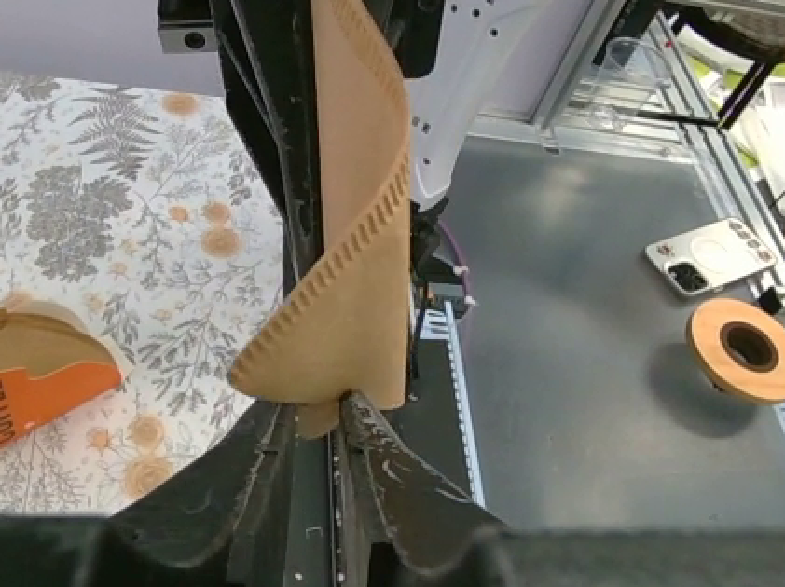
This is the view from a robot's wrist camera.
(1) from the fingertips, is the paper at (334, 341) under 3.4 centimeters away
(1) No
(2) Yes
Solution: (2)
